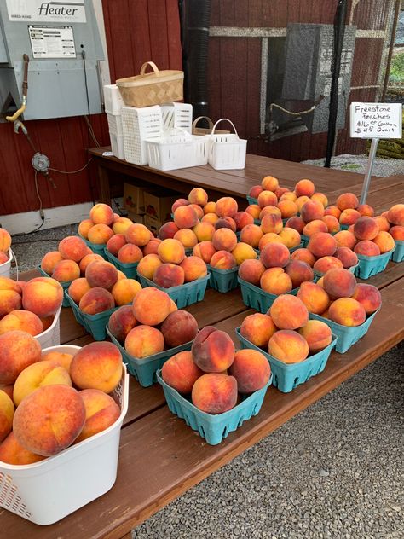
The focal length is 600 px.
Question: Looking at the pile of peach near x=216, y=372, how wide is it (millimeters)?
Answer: About 168 mm.

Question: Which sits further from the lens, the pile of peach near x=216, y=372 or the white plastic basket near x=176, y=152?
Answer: The white plastic basket is more distant.

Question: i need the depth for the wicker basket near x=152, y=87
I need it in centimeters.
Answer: It's about 216.2 cm away.

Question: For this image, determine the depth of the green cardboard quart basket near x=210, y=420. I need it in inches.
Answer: The camera is 35.6 in from the green cardboard quart basket near x=210, y=420.

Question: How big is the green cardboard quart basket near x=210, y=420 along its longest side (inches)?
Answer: I'd say 5.3 in.

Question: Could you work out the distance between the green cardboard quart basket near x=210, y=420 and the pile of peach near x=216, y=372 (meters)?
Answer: About 0.073 m.

